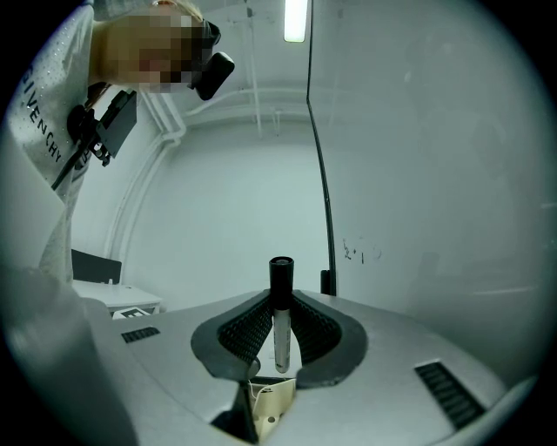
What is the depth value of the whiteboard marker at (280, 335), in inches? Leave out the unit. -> 4.2
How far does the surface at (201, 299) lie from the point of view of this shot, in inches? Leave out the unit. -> 47.3
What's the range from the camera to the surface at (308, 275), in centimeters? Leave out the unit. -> 129.8
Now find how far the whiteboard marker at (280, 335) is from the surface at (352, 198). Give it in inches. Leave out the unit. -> 6.7
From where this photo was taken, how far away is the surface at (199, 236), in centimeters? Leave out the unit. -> 144.5
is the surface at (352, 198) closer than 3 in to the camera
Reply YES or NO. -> NO
